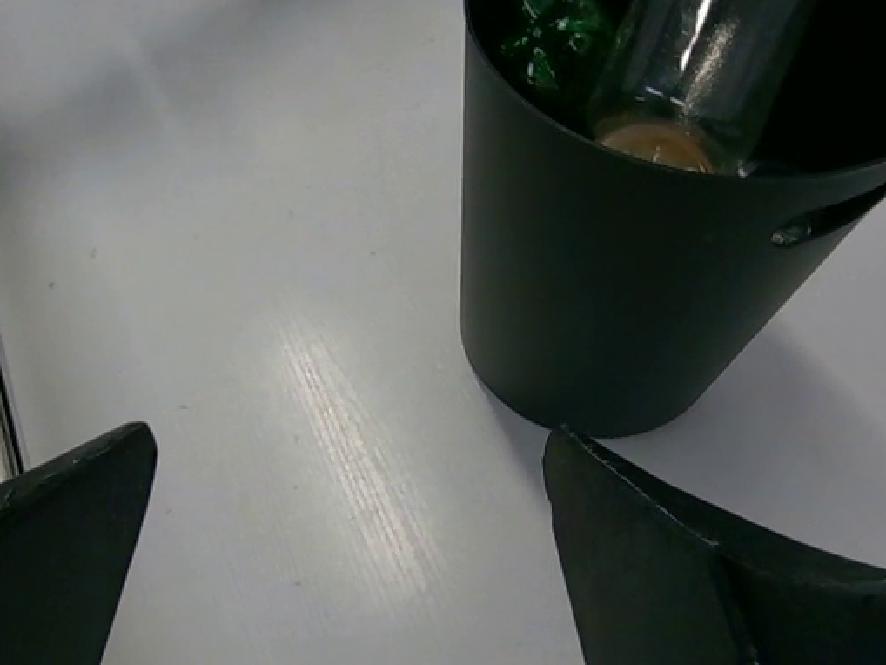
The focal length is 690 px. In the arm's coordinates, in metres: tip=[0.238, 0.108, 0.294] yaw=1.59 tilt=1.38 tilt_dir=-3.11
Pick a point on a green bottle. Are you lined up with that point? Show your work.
Green bottle: pixel (549, 25)
Spot straight below the gripper: (385, 624)
Offset right in the image ≈ 0.085 m
Offset up in the image ≈ 0.234 m
Image right, in the arm's axes = (cos(yaw), sin(yaw)) = (cos(1.59), sin(1.59)) = (-0.019, 1.000)
Image up, in the arm's axes = (-sin(yaw), cos(yaw)) = (-1.000, -0.019)
Move = offset right · image right + offset up · image up = 0.085 · (-0.019, 1.000) + 0.234 · (-1.000, -0.019) = (-0.236, 0.081) m
Target = tip + move = (0.238, 0.108) + (-0.236, 0.081) = (0.002, 0.189) m
Distance to move = √((-0.236)² + 0.081²) = 0.250 m
Lined up (within 0.02 m)? 0.250 ≥ 0.02, so no
